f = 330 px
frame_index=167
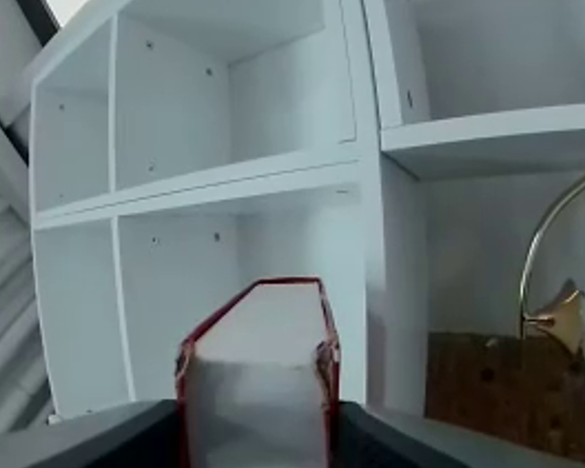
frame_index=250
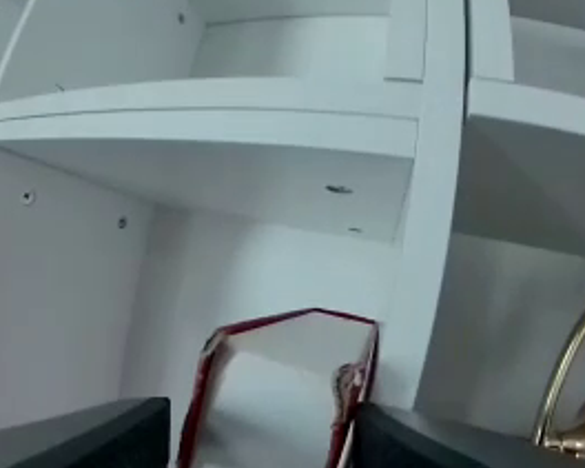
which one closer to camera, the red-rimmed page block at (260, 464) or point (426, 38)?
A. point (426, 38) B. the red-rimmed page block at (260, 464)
B
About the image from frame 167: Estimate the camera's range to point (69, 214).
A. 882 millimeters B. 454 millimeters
B
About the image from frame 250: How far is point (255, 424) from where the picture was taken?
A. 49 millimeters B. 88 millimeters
B
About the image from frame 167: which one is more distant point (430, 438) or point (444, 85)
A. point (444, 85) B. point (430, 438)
A
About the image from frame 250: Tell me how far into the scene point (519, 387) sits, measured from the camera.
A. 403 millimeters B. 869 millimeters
A
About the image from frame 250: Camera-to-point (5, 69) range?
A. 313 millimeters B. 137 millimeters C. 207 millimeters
C
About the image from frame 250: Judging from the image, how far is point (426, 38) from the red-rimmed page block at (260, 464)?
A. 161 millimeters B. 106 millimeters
A
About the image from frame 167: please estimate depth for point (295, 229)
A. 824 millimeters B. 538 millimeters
B
